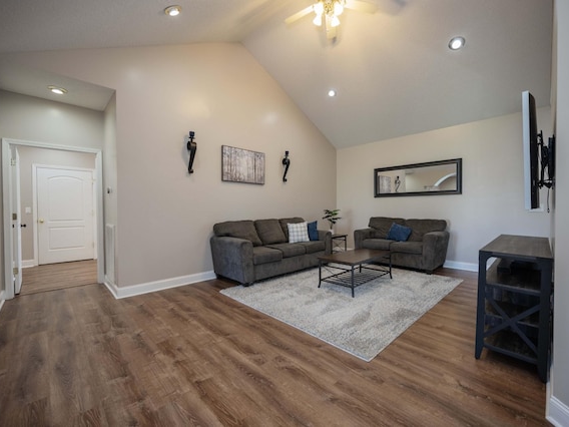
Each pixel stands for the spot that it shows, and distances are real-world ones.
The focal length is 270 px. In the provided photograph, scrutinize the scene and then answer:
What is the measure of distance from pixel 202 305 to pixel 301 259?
172cm

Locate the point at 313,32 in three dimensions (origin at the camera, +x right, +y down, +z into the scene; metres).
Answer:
(0.42, -2.62, 3.93)

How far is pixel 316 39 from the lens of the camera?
13.3 feet

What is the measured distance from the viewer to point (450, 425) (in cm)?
132

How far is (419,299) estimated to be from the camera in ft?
10.1

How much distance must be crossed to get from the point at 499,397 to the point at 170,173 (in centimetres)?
391

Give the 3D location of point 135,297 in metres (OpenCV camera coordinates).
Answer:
(-1.80, 1.02, 3.38)

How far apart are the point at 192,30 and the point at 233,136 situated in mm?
1481

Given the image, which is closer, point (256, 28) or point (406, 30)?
point (406, 30)

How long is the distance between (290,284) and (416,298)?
1579 millimetres

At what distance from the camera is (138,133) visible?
11.5ft

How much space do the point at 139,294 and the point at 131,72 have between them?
2.75 m

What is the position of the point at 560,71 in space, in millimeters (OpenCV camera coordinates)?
(1327, -681, 1263)

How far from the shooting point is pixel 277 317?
106 inches

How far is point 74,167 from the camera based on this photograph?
19.1 feet

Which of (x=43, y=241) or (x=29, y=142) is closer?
(x=29, y=142)

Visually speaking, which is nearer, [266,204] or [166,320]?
[166,320]

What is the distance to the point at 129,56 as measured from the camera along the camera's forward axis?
3423 millimetres

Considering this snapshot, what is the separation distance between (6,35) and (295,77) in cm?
365

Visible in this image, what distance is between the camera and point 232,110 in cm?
443

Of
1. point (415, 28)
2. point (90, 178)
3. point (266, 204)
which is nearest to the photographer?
point (415, 28)

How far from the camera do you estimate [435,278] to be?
3.95 meters

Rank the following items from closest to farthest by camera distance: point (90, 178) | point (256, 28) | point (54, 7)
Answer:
point (54, 7) → point (256, 28) → point (90, 178)
